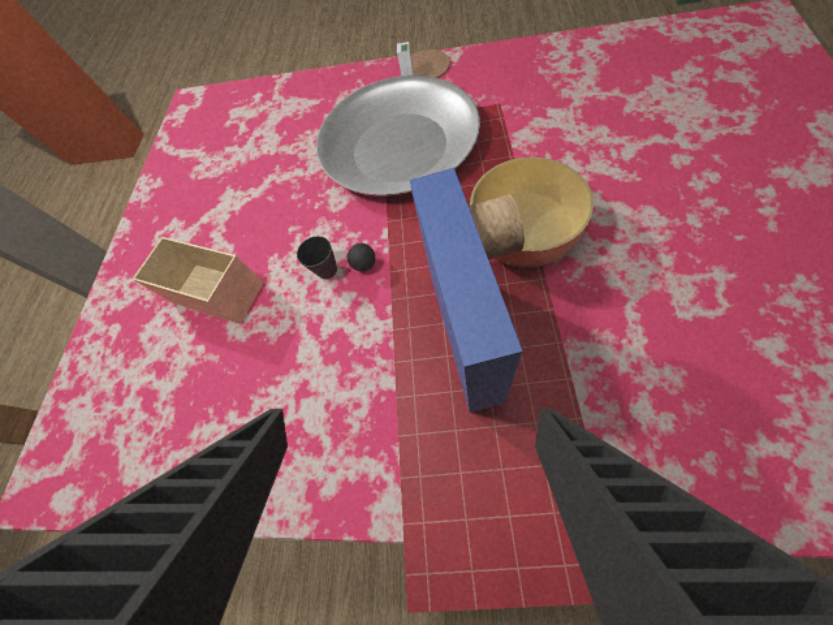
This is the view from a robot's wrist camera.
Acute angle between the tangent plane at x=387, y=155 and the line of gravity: 90°
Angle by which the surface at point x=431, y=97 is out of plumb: 61°
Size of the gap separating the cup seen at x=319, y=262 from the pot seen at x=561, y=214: 18.9 centimeters
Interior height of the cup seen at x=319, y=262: 4.5 centimeters
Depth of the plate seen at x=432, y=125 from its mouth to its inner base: 3.3 centimeters
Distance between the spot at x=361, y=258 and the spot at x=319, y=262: 8.0 centimeters
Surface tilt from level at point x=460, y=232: 0°
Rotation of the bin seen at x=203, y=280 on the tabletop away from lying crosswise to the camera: 19°
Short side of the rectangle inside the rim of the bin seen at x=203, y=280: 6.6 centimeters
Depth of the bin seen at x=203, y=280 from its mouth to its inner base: 7.0 centimeters
